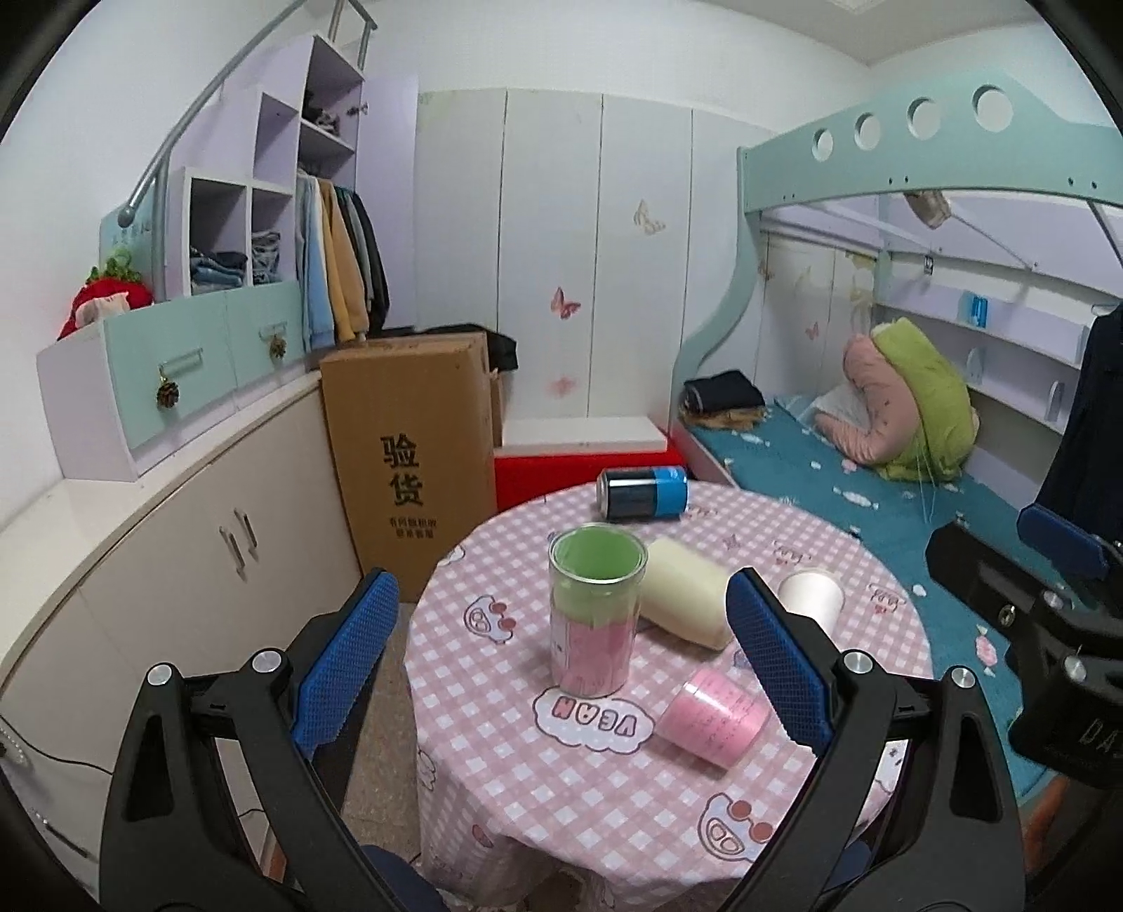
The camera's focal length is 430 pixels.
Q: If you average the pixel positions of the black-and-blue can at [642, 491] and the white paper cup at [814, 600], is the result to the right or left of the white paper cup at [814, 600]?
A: left
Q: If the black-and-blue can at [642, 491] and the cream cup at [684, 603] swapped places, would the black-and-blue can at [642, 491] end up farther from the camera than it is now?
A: no
